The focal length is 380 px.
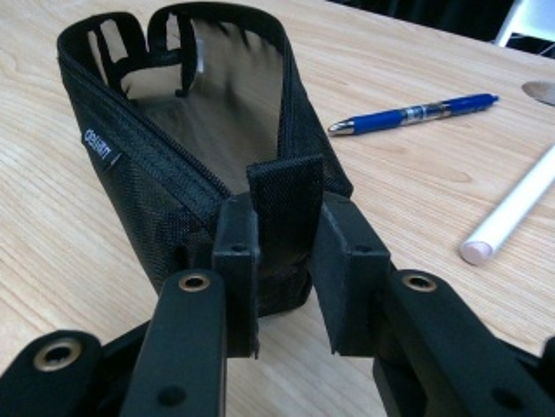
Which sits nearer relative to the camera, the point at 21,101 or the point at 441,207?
the point at 441,207

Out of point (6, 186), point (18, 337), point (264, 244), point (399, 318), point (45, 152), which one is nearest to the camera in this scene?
point (399, 318)

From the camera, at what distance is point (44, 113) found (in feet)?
0.813

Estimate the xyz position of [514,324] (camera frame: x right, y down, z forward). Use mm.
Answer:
(99, 49, 166)

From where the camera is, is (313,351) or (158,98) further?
(158,98)

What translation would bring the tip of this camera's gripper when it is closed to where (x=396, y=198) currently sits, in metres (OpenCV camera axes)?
(0.066, -0.012, 0.104)

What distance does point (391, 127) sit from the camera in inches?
10.64

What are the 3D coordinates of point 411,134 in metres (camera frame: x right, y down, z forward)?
(0.092, -0.051, 0.267)

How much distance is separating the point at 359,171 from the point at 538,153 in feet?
0.422

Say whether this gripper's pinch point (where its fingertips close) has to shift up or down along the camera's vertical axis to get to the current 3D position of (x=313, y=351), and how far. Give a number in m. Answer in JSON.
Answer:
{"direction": "down", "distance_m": 0.049}

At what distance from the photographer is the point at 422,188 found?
225 mm

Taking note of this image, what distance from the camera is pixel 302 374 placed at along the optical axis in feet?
0.459

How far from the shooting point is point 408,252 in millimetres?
188

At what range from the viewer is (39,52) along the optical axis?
31.6cm

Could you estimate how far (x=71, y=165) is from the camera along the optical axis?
0.211 metres

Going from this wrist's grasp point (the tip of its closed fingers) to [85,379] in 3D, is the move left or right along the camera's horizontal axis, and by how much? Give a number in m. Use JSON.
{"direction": "left", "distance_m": 0.027}

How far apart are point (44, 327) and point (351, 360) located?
12.0cm

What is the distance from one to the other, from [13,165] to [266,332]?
17.7 centimetres

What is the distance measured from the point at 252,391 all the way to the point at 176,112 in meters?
0.191

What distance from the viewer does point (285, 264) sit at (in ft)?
0.326

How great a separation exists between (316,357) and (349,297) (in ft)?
0.256

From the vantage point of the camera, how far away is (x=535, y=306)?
0.173 metres

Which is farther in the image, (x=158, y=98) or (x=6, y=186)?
(x=158, y=98)

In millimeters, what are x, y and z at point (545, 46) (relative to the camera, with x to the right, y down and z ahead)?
(1064, -648, 1583)

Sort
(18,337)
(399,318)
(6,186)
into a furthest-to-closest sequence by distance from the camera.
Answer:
(6,186) → (18,337) → (399,318)

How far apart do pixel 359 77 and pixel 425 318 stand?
298 millimetres

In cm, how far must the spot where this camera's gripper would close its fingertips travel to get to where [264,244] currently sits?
2.0
